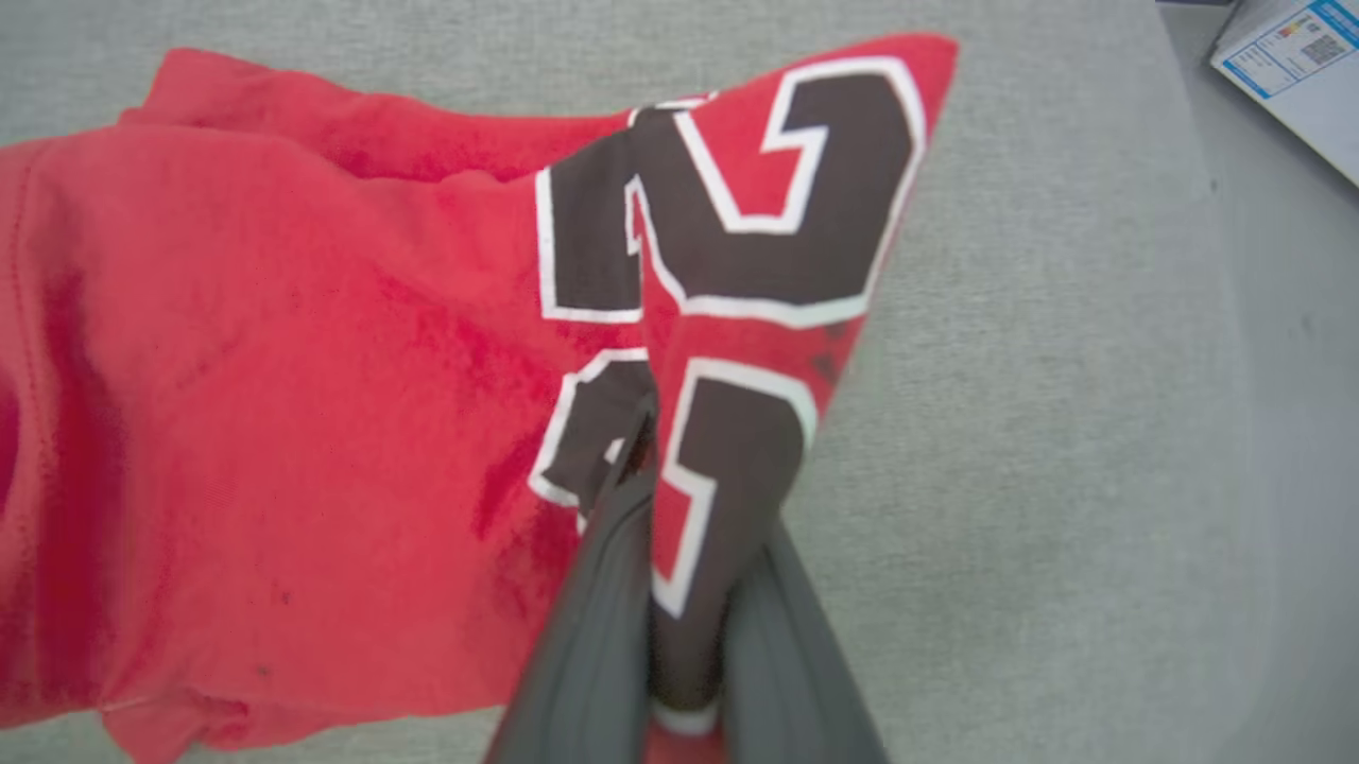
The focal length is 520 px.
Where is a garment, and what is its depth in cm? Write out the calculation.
Pixel: (356, 295)
Edge pixels: (471, 117), (483, 705)
Size in the image = √((483 - 471)² + (705 - 117)²) = 588 px
True size ≈ 16.1 cm
Depth = focal length · true size / size in the image = 520 · 16.1 / 588 = 14.2 cm
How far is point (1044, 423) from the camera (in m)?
0.16
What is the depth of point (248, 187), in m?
0.13
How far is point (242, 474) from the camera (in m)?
0.13
